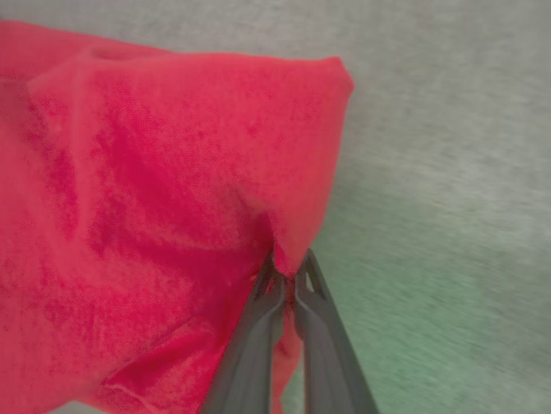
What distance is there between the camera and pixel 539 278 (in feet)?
0.34

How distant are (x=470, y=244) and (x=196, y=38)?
144 millimetres

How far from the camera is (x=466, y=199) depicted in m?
0.11

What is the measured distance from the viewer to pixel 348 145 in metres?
0.11

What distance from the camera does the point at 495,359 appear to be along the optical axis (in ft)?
0.35

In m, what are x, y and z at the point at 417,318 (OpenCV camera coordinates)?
(0.057, 0.045, 0.111)

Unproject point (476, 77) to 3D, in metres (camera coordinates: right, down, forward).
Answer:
(0.080, -0.052, 0.108)

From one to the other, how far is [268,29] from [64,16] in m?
0.10

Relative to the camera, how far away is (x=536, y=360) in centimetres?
10.4

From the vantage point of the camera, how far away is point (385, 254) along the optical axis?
0.368 feet

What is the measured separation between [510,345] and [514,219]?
50 mm

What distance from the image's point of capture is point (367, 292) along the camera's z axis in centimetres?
11.4

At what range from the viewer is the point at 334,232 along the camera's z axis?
11.5cm

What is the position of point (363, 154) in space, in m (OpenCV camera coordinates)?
(0.036, -0.021, 0.113)

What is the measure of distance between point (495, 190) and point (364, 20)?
0.09 m

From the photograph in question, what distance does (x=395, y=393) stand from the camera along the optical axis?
11.4cm

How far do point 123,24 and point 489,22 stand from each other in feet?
0.53

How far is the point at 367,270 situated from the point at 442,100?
0.245ft
